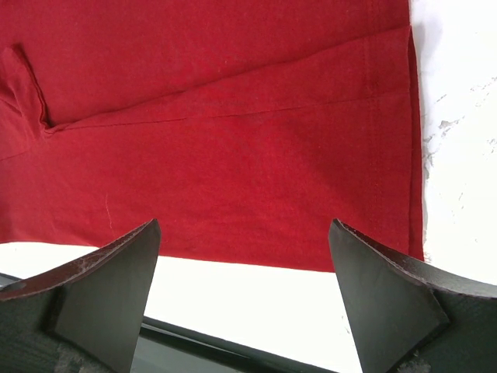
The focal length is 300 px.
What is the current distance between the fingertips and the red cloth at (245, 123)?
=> 11.6 cm.
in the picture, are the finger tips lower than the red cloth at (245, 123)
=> Yes.
